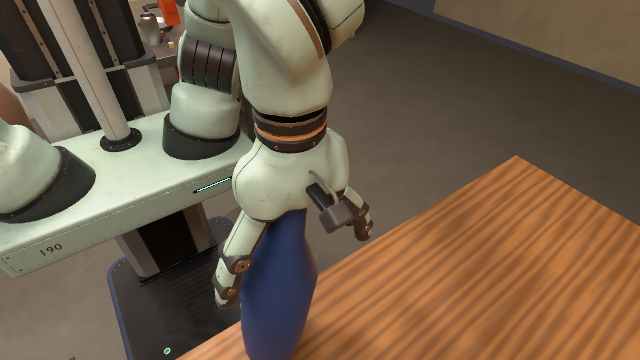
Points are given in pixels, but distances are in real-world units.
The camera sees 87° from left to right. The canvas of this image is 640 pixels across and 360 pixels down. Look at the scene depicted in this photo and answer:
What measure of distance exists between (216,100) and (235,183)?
1.593 feet

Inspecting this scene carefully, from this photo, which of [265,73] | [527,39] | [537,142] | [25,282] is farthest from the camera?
[527,39]

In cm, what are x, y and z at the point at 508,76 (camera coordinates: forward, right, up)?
(302.9, 169.0, 92.8)

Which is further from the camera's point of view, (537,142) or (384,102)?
(384,102)

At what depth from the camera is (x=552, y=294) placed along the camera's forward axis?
585 mm

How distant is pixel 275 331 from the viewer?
1.337 ft

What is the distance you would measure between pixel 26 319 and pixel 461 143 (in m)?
2.472

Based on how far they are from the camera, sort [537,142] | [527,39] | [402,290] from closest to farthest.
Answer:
[402,290]
[537,142]
[527,39]

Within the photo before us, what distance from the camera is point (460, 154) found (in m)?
2.199

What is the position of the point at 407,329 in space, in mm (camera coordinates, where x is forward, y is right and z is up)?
(537, 139, -238)

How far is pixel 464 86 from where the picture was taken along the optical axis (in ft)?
9.441

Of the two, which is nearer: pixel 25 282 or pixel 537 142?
pixel 25 282

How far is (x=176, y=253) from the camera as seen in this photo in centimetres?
122.1

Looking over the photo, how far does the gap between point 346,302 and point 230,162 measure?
0.386 m

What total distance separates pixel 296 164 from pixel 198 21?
0.463m

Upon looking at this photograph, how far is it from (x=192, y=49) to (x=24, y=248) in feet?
1.513

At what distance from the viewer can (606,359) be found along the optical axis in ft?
1.671

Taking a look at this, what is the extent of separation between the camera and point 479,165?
2.121 m

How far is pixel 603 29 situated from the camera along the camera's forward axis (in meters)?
2.977

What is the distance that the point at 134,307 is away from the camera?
1.145m

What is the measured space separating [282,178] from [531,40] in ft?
13.644

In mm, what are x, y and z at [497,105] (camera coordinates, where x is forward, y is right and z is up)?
(2658, 1396, 586)

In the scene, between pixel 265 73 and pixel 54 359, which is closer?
pixel 265 73
